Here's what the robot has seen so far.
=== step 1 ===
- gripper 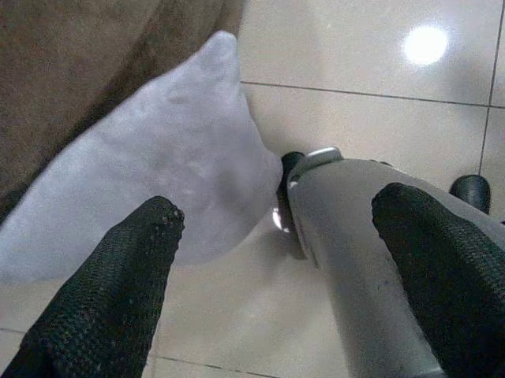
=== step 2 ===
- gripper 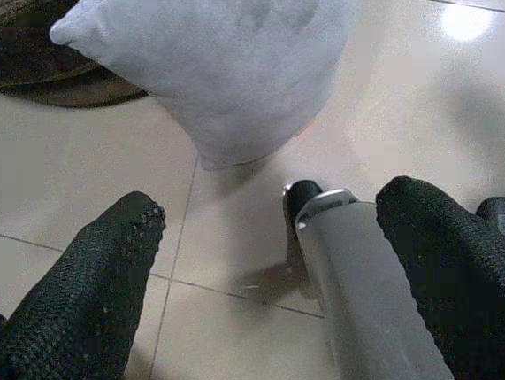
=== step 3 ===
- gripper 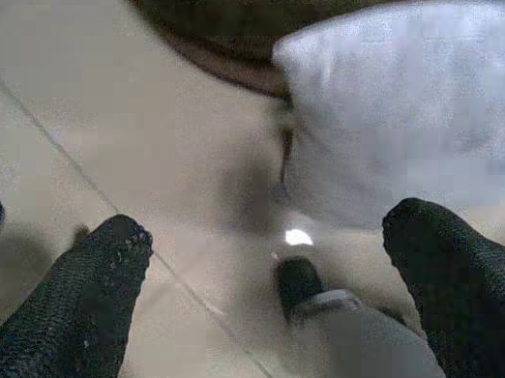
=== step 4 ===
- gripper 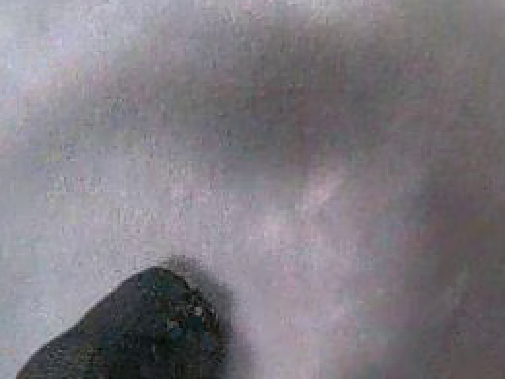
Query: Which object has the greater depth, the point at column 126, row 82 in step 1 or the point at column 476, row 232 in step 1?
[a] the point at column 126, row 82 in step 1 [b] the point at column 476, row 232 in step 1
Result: [a] the point at column 126, row 82 in step 1
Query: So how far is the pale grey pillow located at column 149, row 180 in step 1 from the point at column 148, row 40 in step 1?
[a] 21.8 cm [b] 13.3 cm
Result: [b] 13.3 cm
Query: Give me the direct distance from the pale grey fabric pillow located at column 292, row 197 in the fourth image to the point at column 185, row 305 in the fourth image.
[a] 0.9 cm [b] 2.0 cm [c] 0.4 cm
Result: [b] 2.0 cm
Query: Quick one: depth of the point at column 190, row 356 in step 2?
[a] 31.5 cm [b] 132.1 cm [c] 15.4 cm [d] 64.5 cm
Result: [d] 64.5 cm
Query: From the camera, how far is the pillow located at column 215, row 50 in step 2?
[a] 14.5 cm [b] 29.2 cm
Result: [b] 29.2 cm
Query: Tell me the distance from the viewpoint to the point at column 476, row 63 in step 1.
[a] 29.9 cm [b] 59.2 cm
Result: [b] 59.2 cm
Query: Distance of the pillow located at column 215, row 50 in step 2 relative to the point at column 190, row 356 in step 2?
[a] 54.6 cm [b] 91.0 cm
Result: [a] 54.6 cm
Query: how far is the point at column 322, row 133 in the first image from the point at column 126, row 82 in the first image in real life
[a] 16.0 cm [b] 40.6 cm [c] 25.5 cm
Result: [b] 40.6 cm
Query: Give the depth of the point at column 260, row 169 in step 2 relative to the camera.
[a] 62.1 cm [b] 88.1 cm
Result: [a] 62.1 cm
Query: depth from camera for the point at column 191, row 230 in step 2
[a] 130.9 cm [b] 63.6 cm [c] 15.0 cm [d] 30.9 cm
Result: [b] 63.6 cm
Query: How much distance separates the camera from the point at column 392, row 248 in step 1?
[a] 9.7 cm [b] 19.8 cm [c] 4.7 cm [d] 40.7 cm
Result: [a] 9.7 cm
